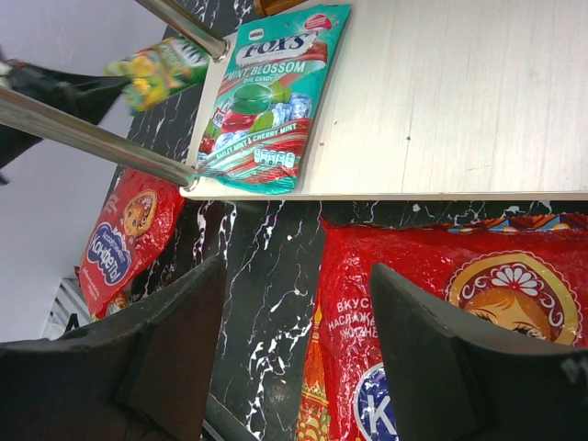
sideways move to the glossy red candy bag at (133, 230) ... 214 millimeters left
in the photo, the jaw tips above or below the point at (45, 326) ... above
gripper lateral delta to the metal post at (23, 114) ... 207 millimeters left
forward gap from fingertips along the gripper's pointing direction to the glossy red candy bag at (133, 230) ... 219 millimeters
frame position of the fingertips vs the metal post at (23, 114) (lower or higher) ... lower
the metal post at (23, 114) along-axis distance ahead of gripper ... 159 millimeters
